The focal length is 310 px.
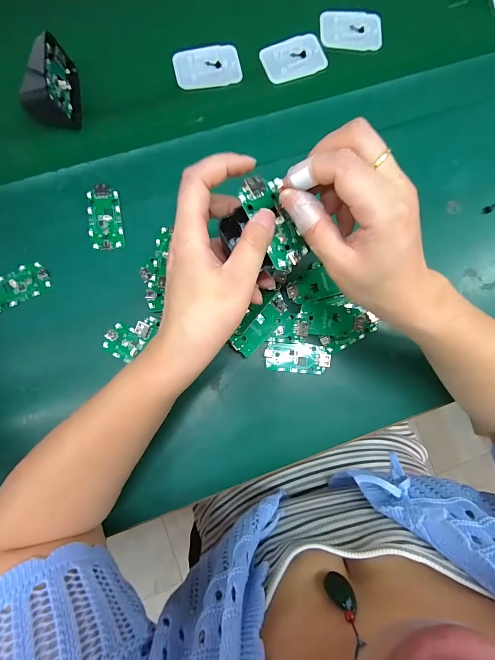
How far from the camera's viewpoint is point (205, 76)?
0.36m

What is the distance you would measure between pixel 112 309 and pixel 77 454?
14.5 centimetres

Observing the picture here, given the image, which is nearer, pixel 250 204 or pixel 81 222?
pixel 250 204

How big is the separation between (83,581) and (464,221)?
46.5 cm

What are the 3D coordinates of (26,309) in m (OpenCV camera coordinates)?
(-0.208, -0.018, 0.303)

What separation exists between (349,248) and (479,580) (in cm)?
20.2

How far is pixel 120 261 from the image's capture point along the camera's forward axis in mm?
316

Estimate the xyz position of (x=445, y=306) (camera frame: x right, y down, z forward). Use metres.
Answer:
(0.134, -0.015, 0.208)

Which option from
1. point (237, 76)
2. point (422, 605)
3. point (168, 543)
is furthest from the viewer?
point (168, 543)

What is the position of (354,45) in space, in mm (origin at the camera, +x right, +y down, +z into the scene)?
(121, -320, 372)

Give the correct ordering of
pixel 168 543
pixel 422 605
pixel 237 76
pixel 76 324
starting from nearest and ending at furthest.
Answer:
pixel 422 605, pixel 76 324, pixel 237 76, pixel 168 543

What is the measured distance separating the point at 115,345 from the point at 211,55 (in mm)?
324

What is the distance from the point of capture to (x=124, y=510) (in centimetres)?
26.9

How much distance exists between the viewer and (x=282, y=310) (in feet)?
0.98

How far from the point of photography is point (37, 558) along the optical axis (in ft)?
0.63

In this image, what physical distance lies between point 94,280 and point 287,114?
0.26 meters

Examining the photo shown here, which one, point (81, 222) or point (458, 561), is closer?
point (458, 561)

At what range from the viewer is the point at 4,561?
192mm

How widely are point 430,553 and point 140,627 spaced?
0.18 meters

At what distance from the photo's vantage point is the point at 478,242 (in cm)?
34.1

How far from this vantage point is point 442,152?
34.7cm

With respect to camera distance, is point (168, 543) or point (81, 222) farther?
point (168, 543)

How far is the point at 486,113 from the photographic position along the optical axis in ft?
1.13
